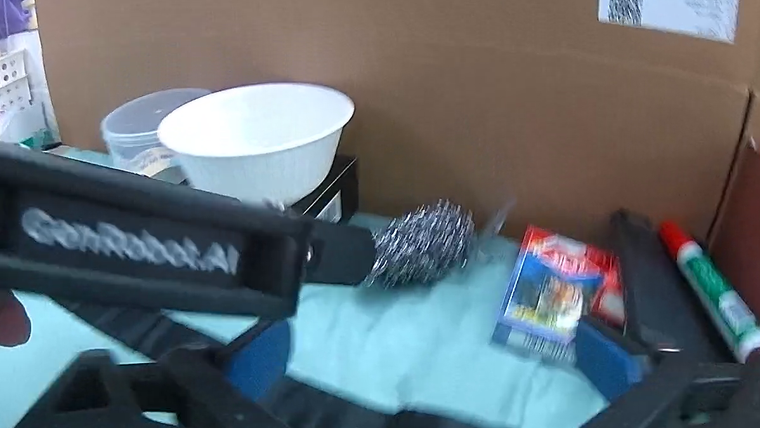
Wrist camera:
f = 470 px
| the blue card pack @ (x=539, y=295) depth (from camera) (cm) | 23.3 |
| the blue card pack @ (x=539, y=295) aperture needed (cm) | 4.2 |
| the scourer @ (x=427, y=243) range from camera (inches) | 9.5 |
